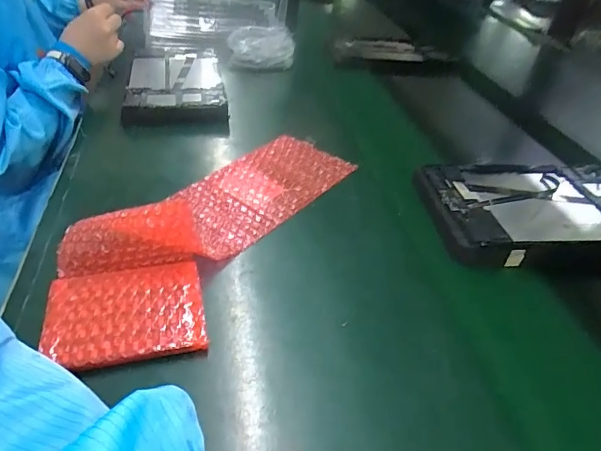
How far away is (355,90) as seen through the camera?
2.878 feet

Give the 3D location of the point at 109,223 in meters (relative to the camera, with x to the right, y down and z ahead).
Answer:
(-0.169, -0.002, 0.372)

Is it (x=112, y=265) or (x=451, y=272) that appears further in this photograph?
(x=451, y=272)

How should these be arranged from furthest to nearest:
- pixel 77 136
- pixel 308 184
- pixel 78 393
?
pixel 77 136 → pixel 308 184 → pixel 78 393

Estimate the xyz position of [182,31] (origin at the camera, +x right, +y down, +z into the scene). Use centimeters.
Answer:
(-23.1, -38.0, 83.4)

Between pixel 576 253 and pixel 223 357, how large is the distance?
375 millimetres

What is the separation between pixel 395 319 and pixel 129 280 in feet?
0.75

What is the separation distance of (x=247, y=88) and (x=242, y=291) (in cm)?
60.9

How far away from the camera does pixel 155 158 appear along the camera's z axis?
564 mm

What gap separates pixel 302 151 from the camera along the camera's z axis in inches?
22.40

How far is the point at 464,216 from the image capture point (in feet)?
1.54

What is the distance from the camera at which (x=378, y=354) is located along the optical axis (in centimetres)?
34.2

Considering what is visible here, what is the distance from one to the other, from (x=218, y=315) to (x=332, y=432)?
13.1cm

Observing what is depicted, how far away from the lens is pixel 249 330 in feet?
1.16

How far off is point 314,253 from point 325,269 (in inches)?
0.93

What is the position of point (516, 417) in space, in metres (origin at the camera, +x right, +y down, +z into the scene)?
(0.153, 0.136, 0.322)

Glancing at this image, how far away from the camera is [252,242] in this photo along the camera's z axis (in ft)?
1.43

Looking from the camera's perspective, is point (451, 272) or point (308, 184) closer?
point (451, 272)

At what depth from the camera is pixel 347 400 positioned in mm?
316

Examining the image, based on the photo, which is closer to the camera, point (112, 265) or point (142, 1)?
point (112, 265)

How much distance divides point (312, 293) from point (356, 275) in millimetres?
44

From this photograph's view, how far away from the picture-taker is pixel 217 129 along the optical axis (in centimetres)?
62.4

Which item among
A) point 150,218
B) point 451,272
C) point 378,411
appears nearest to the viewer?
point 378,411
